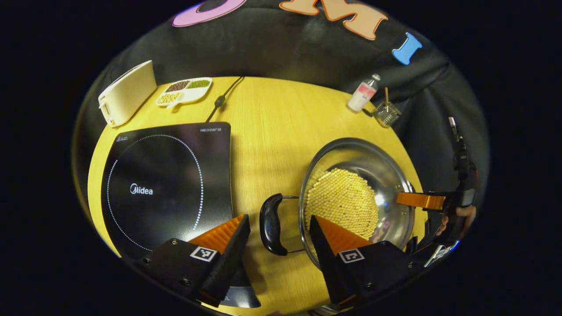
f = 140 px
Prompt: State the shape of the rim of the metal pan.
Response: Round

Prompt: depth from camera for the pot at (387, 176)
A rough figure will do. Tell me briefly.
Response: About 22 cm.

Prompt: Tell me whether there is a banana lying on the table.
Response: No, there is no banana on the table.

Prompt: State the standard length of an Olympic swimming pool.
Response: 50 metres

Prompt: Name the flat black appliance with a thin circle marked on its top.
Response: It is an induction cooktop.

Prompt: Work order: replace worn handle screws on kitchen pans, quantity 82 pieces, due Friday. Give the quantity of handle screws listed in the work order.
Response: 82 pieces

